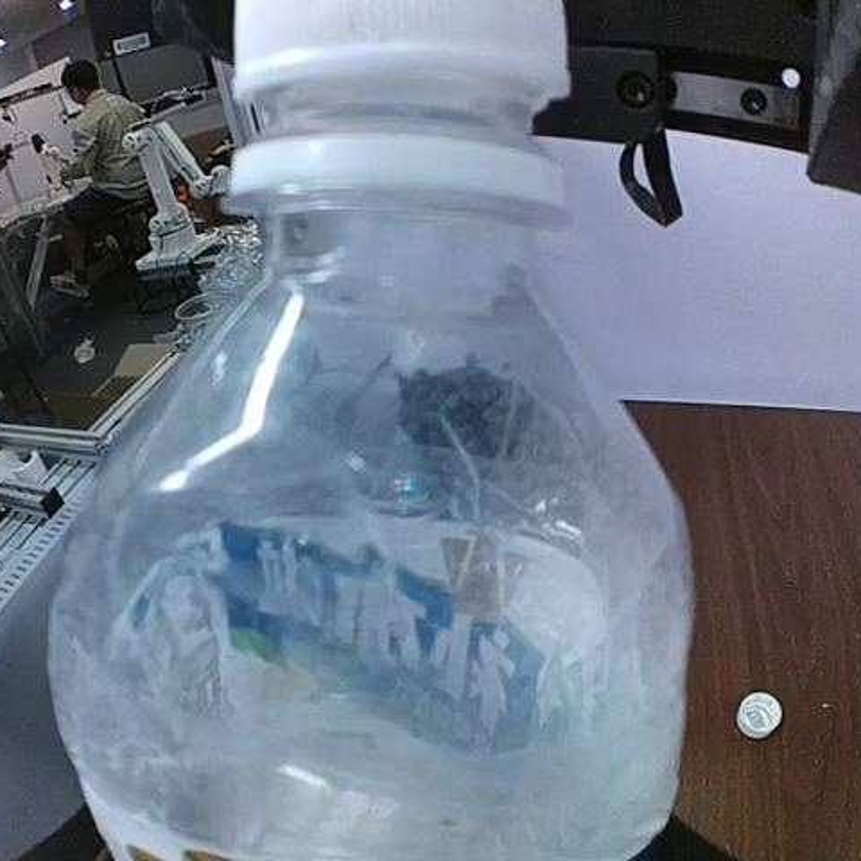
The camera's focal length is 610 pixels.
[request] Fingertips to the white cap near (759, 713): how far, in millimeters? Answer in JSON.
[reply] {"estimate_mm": 386}
